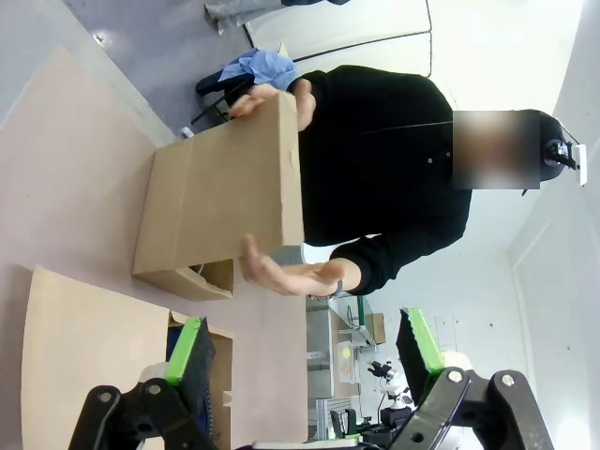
What's the as-the-crow-flies distance from the surface at (121, 175) to the surface at (514, 237)?
=> 4.20 meters
What distance separates the surface at (145, 27) from the camera?
=> 1.64 meters
From this vantage point, how far off is the surface at (121, 175)?
=> 0.48 meters
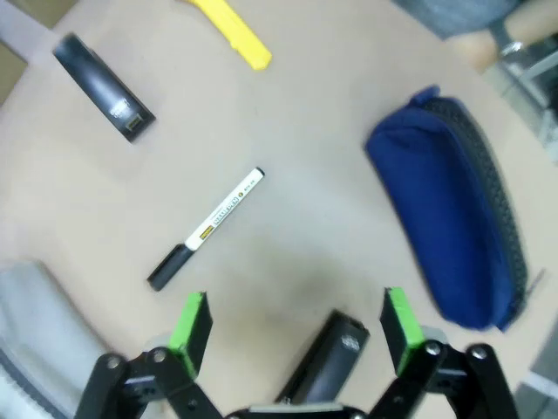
What's the as-the-crow-flies distance from the surface at (280, 233) to the surface at (371, 50)?
=> 0.21 meters
What distance separates the surface at (462, 184) from the camera?
=> 0.20 meters
From this vantage point, how far off is the surface at (418, 169)?
=> 0.24 meters
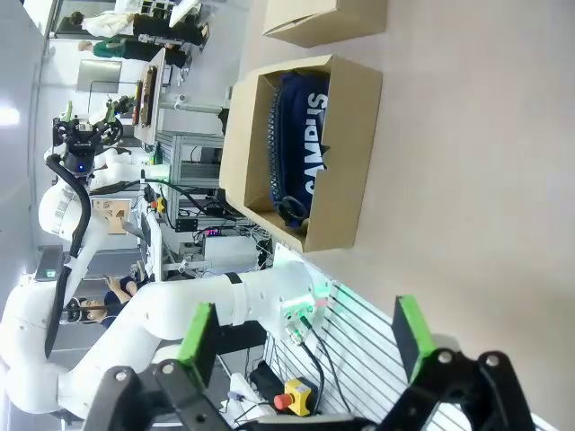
What's the as-the-crow-flies distance from the surface at (490, 400) to the surface at (526, 320)?
=> 0.24 meters
What distance separates the surface at (490, 400) from the camera?
=> 0.07 meters
From this vantage point, how far off is the surface at (526, 320)?
=> 0.24 meters
